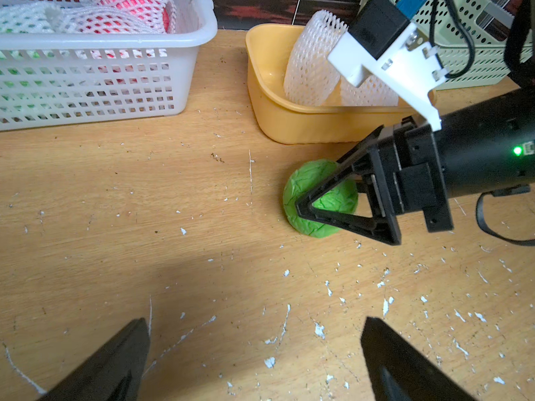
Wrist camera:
Please give the horizontal and the vertical move that line up the jaws with the white basket seen at 61,78.
16.6 cm left, 9.0 cm up
Is the fingertip distance to the yellow tray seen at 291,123 shorter than 15 cm?
No
Estimate the distance between the camera and the white basket seen at 61,78.
19.7 cm
